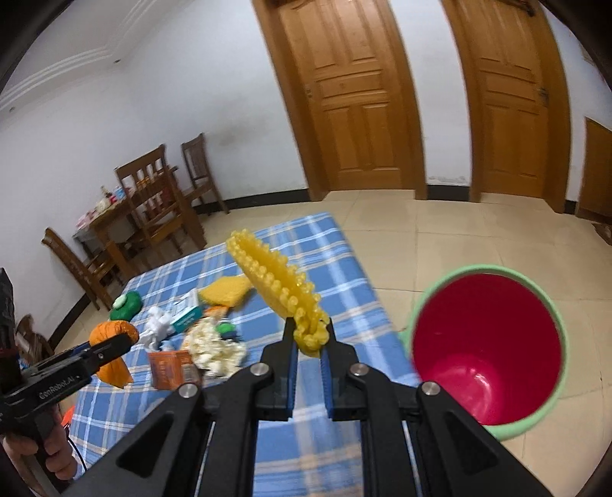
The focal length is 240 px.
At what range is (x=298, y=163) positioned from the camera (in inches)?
72.64

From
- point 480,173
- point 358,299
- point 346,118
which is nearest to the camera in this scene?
point 358,299

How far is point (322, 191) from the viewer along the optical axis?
1998mm

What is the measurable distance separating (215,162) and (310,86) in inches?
47.27

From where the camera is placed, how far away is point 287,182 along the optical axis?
6.617ft

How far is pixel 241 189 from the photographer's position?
2.242 meters

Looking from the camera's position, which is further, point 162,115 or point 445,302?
point 162,115

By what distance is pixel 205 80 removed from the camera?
1507 millimetres

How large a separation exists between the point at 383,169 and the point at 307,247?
170.4cm

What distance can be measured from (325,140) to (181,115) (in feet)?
5.101

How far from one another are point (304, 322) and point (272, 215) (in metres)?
1.997

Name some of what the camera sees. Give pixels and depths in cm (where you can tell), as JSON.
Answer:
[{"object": "orange carton", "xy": [170, 369], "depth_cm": 20.2}, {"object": "yellow foam net", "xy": [275, 275]}]

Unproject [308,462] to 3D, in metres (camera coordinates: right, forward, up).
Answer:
(0.001, 0.147, -0.166)

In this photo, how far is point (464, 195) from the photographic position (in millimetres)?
1422

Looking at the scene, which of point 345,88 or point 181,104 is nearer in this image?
point 345,88

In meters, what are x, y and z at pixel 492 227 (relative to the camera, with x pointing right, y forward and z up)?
(1.184, 1.139, 0.244)

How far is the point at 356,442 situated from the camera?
0.501 ft

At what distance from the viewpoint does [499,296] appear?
275 mm
